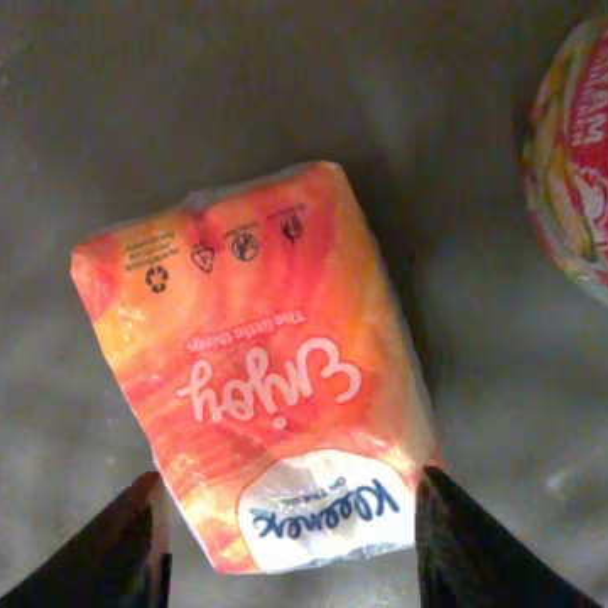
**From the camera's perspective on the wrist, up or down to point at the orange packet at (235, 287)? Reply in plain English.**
It's up.

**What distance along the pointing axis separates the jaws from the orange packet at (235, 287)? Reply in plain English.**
0.4 inches from the fingertips.

